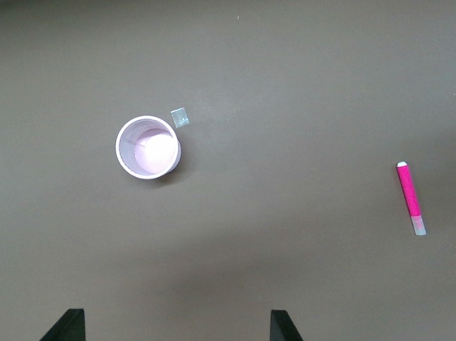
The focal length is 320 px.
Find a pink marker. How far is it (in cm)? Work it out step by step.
Location: (411, 196)
Edges: (400, 161), (421, 235)
Apparent size = √((421 - 400)² + (235 - 161)²) = 77 px
True size ≈ 13.5 cm
Depth = focal length × true size / apparent size = 320 × 13.5 / 77 = 56.1 cm
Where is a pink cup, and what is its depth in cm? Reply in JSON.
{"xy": [147, 145], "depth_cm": 53.9}
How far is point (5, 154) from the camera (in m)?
0.550
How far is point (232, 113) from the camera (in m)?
0.535
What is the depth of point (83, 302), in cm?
57.0
